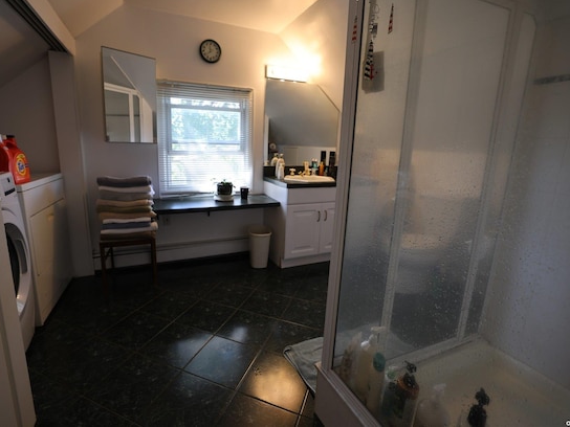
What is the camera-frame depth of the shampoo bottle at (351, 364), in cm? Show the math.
Edge pixels: (357, 332), (348, 385)
Physical size parallel to the image plane: about 22.1 cm
Size in the image = sqrt((357 - 348)^2 + (385 - 332)^2) = 54 px
Focal length: about 270 px
Distance = focal length * physical size / size in the image = 270 * 22.1 / 54 = 110.5 cm
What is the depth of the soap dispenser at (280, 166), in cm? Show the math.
Edge pixels: (281, 153), (279, 179)
Physical size parallel to the image plane: about 28.4 cm
Size in the image = sqrt((281 - 279)^2 + (179 - 153)^2) = 26 px
Distance = focal length * physical size / size in the image = 270 * 28.4 / 26 = 294.9 cm
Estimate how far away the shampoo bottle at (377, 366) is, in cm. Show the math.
Edge pixels: (378, 326), (374, 416)
Physical size parallel to the image plane: about 33.8 cm
Size in the image = sqrt((378 - 374)^2 + (416 - 326)^2) = 90 px
Distance = focal length * physical size / size in the image = 270 * 33.8 / 90 = 101.4 cm
